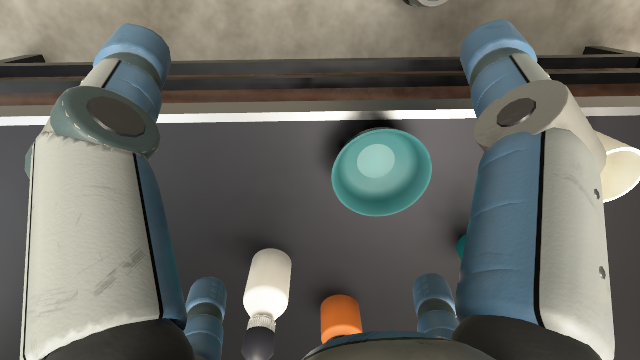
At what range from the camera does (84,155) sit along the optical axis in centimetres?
6.1

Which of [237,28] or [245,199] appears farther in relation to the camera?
[237,28]

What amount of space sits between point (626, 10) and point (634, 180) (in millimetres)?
1190

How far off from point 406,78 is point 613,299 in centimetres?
66.6

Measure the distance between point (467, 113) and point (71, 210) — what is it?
1.467ft

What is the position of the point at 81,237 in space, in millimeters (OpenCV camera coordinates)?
(-39, 9, 52)

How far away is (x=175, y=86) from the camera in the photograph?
0.88 metres

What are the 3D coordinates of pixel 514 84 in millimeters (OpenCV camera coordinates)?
(50, -25, 81)

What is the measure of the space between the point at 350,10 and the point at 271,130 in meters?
0.88

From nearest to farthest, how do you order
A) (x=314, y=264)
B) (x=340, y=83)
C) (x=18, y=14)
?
(x=314, y=264) → (x=340, y=83) → (x=18, y=14)

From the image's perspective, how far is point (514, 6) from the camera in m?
1.11

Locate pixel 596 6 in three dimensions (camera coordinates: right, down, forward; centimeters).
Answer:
(97.6, -61.2, 111.1)

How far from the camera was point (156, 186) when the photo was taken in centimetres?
7.0

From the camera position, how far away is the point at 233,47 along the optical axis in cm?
116.2

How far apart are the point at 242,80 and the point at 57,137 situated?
86.6 centimetres

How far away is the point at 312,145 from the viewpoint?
44.0 centimetres

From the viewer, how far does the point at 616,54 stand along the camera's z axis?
3.333 feet

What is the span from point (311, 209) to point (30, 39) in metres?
1.34

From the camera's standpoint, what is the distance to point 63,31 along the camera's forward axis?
1.13 m

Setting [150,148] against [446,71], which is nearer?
[150,148]

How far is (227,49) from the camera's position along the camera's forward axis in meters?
1.17

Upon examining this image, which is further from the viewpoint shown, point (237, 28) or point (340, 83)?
point (237, 28)

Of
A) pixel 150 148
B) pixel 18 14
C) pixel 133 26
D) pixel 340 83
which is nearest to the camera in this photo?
pixel 150 148
